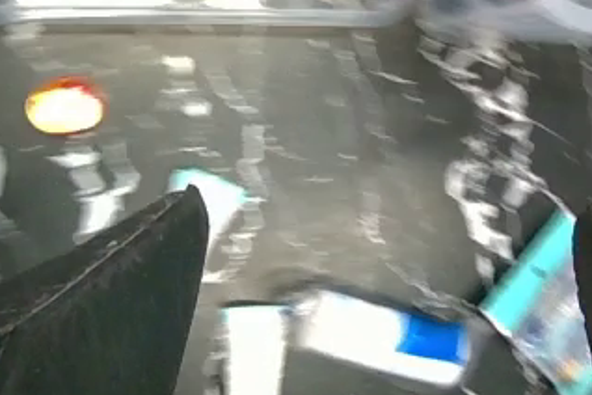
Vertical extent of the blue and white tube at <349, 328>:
1.3 in
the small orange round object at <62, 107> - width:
1.2 in
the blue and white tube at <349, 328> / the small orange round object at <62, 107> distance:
6.5 in
